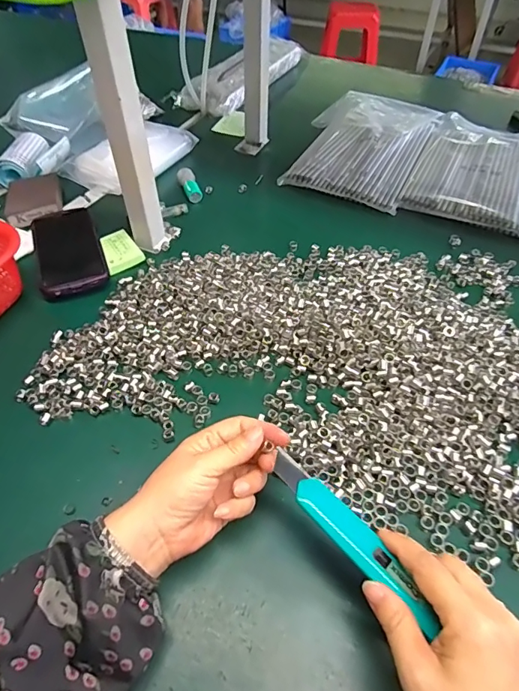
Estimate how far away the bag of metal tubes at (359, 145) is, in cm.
76.1
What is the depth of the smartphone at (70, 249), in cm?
57.4
